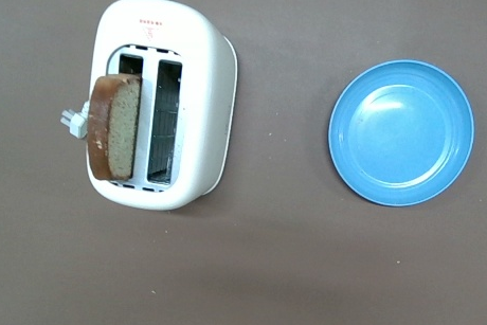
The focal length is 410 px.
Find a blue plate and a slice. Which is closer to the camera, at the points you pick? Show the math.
Blue plate: pixel (400, 126), depth ~ 57.2 cm
Slice: pixel (113, 103), depth ~ 37.5 cm
Comparison: 37.5 < 57.2
Closer to the camera: slice
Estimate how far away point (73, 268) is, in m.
0.640
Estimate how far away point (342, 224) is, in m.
0.609
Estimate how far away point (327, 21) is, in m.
0.557
